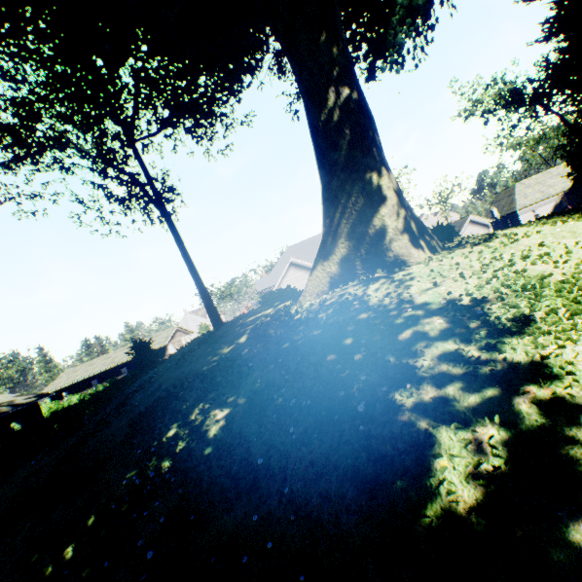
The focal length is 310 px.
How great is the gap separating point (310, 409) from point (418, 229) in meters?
6.15

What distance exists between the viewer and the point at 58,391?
4911 cm

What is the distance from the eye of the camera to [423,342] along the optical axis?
195 inches

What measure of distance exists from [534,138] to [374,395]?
88.1m

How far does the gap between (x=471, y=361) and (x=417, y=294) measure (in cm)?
218

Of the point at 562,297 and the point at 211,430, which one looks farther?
the point at 211,430

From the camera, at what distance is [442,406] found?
3863 mm

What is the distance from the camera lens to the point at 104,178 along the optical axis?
23.8m

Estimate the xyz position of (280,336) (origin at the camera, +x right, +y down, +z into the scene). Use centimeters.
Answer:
(-25, 114, 782)

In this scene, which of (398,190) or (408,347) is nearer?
(408,347)

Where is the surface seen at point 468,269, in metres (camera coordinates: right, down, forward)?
(3.79, -0.46, 6.55)

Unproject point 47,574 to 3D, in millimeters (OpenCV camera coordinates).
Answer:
(-3976, 4641, 5136)

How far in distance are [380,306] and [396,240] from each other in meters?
2.48

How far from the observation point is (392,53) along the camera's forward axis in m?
12.5

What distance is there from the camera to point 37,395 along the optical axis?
28.7m

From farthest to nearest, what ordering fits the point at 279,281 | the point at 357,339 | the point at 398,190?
the point at 279,281 → the point at 398,190 → the point at 357,339

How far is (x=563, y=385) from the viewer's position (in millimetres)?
3387

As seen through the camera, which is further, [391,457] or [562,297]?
[562,297]

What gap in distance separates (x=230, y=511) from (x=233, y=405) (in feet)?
7.68

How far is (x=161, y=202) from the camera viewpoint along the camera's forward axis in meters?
20.0

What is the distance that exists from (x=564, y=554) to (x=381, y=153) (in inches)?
341

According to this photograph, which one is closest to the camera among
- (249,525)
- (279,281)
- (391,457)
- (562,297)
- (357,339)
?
(391,457)

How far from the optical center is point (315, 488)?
3876 millimetres
